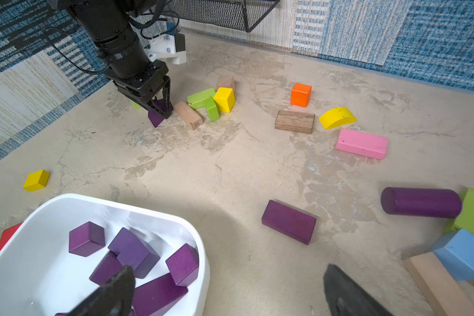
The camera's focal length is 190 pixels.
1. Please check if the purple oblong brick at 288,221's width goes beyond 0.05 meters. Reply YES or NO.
NO
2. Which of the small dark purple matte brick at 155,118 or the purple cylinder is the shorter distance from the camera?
That would be the purple cylinder.
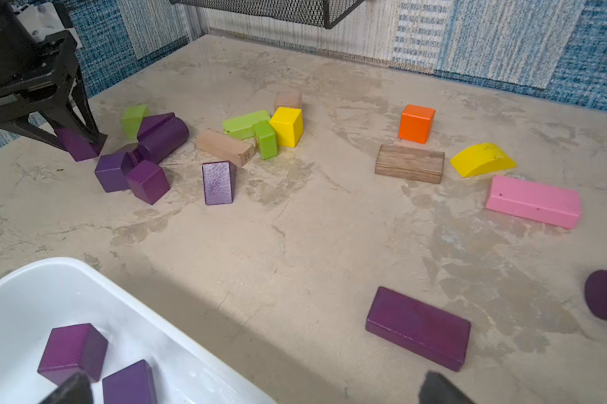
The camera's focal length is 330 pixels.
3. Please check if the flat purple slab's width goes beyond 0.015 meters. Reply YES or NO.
YES
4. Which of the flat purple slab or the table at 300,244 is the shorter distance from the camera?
That would be the flat purple slab.
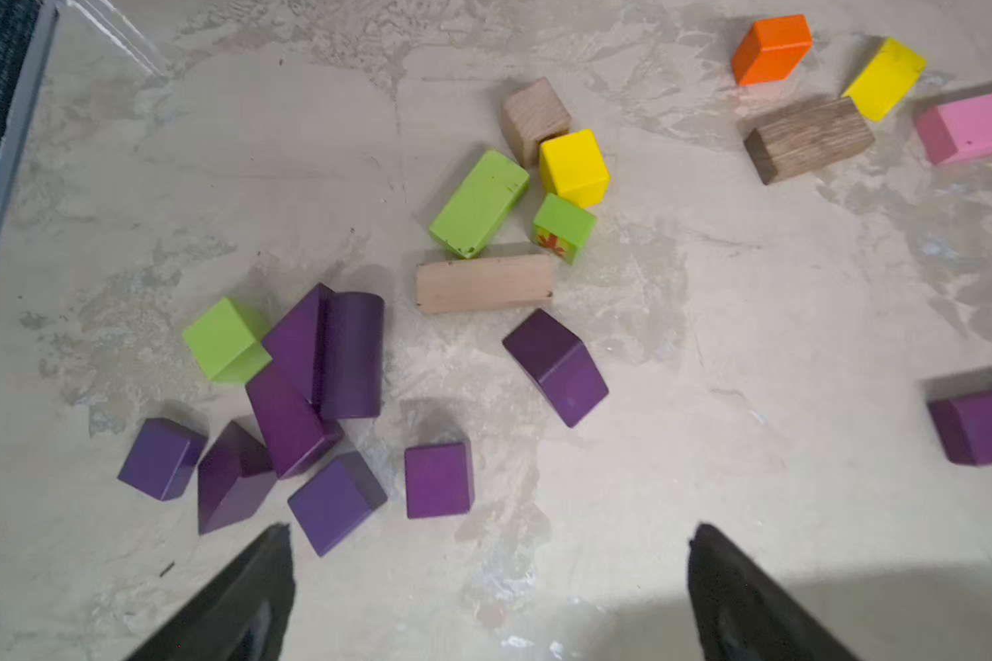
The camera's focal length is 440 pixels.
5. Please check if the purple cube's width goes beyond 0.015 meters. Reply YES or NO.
YES
